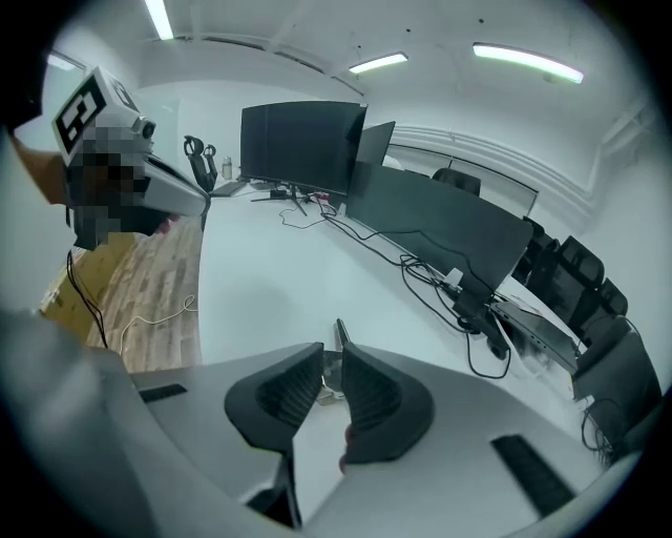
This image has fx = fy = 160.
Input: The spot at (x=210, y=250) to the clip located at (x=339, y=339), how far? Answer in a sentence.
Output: The distance is about 39.0 cm.
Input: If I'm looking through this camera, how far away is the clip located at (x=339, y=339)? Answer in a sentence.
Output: It's about 23.4 cm away.
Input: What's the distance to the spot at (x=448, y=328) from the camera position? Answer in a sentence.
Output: It's roughly 28.1 cm from the lens.
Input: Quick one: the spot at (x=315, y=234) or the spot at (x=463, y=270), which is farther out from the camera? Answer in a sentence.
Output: It's the spot at (x=315, y=234).
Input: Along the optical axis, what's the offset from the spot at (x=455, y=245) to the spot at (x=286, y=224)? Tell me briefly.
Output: 16.6 cm more distance.
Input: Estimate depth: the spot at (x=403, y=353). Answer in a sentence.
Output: The camera is 22.9 cm from the spot at (x=403, y=353).
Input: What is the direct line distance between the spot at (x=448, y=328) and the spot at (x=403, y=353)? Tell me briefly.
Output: roughly 13.8 cm
